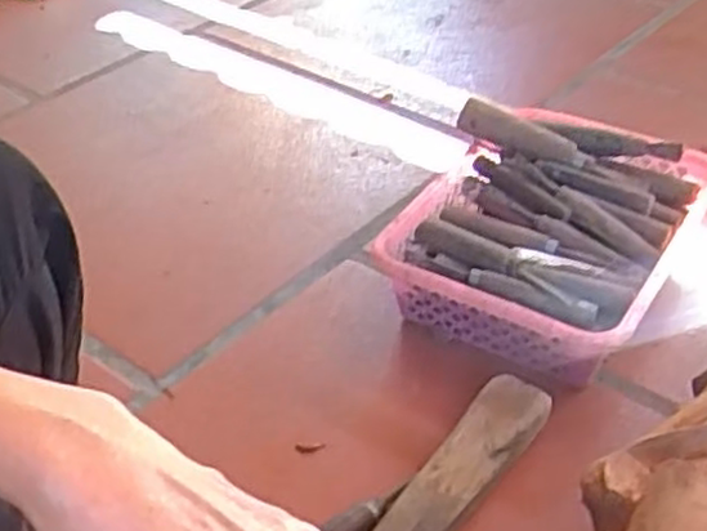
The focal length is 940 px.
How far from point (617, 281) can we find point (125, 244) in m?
0.52

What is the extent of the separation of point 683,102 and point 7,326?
3.386ft

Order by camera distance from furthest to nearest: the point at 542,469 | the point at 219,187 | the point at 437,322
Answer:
1. the point at 219,187
2. the point at 437,322
3. the point at 542,469

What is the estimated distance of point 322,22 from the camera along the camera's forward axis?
4.555ft

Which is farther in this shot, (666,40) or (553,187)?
(666,40)

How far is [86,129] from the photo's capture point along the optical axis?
1.21m

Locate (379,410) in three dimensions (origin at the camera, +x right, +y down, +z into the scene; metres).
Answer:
(0.022, 0.122, 0.793)

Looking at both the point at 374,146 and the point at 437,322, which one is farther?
the point at 374,146

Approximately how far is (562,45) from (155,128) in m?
0.57

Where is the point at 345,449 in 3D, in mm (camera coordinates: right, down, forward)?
(-6, 149, 769)

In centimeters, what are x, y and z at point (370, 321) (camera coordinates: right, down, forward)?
(1.6, 5.3, 88.9)

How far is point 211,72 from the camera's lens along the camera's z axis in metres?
1.28

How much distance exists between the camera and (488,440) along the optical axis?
2.361 feet

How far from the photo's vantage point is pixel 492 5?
55.75 inches

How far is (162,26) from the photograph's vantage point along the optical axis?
1402 millimetres

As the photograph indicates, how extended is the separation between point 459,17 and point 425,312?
694mm

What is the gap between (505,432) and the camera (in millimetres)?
725

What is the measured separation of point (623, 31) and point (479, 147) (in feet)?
1.76

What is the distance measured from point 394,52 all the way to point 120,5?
46.5 cm

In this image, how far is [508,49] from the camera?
1333mm

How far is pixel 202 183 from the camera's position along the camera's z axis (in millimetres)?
1089

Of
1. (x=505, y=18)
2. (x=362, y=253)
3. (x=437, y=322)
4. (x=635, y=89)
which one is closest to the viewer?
(x=437, y=322)

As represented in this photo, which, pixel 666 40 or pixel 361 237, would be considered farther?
pixel 666 40
